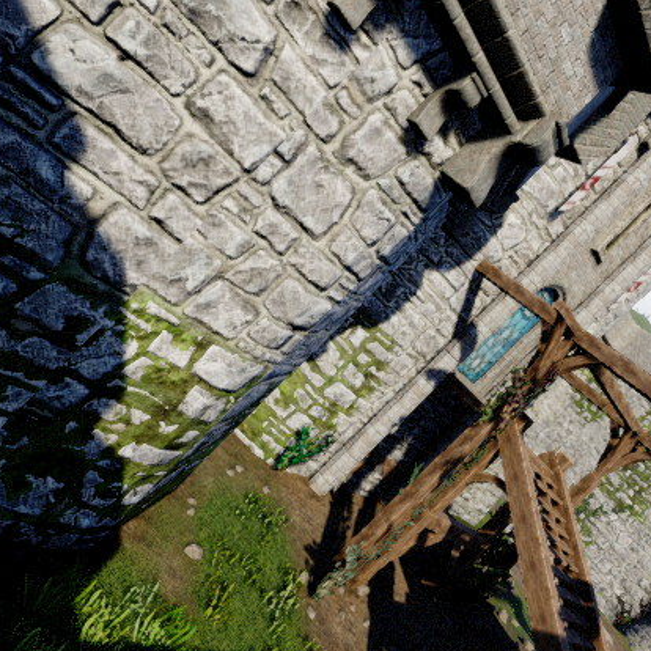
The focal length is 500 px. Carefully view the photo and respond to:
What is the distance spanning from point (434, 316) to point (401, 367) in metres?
1.68

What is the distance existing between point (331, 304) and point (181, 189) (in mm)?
2515

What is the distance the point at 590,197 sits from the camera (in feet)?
42.4

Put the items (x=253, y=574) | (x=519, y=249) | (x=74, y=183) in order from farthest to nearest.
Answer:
(x=519, y=249), (x=253, y=574), (x=74, y=183)

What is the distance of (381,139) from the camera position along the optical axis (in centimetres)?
575

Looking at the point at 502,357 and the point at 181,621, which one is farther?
the point at 502,357

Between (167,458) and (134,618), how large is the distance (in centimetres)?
213

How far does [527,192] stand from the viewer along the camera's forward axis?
1227 cm

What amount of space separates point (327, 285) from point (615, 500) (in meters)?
34.6

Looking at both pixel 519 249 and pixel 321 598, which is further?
pixel 519 249

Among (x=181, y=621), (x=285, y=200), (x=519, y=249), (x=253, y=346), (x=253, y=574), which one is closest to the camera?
(x=285, y=200)

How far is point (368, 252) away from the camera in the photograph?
21.6 ft

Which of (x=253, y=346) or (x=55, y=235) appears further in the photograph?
(x=253, y=346)

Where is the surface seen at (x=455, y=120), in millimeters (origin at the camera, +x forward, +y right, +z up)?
(5939, 1607, 2534)

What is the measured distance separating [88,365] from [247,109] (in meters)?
3.36

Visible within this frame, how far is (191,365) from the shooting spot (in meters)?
6.51

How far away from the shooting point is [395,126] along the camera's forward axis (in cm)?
573

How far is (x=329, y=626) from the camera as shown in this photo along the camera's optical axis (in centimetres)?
1044

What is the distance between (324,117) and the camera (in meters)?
5.41

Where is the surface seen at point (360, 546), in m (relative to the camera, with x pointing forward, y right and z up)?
(10.90, 0.80, -4.65)

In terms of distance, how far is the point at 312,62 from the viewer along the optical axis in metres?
5.07

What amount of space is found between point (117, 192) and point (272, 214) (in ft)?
5.22

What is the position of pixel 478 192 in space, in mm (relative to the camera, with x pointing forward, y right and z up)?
(6123, 1952, 1690)
